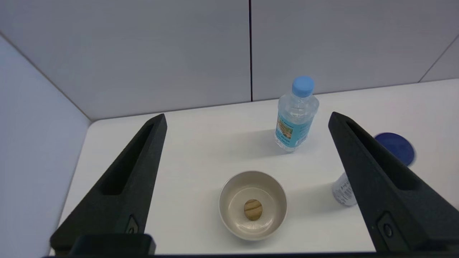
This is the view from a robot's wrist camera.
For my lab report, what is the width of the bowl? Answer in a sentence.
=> The real width of the bowl is roughly 11.8 cm.
